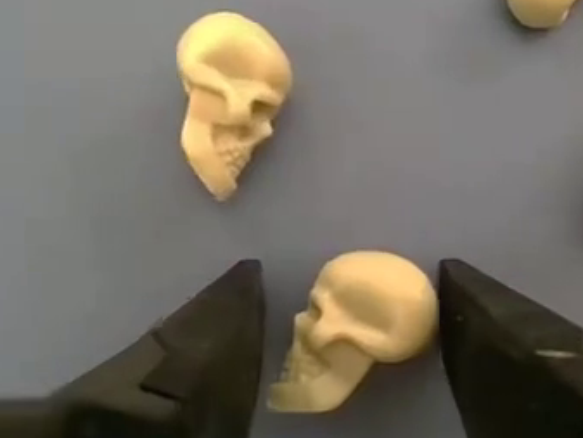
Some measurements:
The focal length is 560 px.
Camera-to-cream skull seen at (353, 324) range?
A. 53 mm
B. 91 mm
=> B. 91 mm
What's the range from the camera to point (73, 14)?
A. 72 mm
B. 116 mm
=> B. 116 mm
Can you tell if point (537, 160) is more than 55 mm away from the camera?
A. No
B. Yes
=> B. Yes
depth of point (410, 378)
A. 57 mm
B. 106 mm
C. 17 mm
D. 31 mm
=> B. 106 mm
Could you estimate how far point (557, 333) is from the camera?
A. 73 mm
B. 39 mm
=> A. 73 mm
